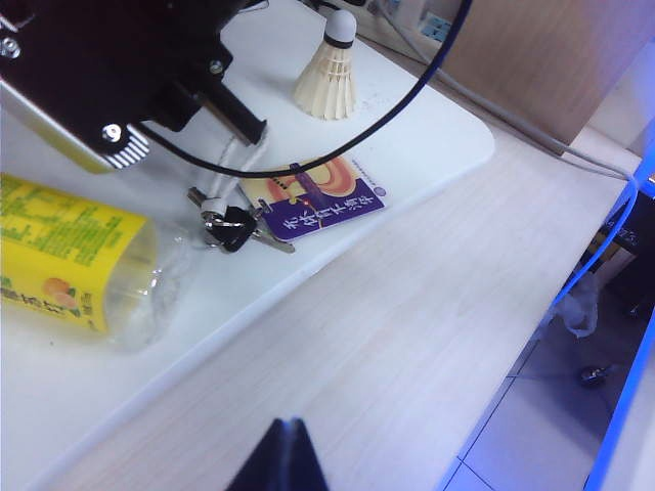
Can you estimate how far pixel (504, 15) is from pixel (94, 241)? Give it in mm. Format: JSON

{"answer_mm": 544}

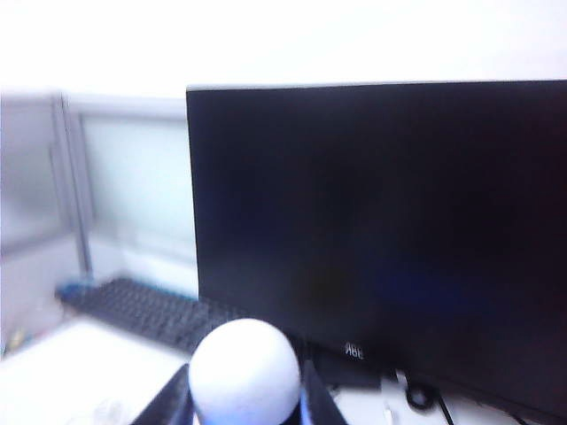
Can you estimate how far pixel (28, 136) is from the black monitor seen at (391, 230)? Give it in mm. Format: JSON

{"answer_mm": 754}

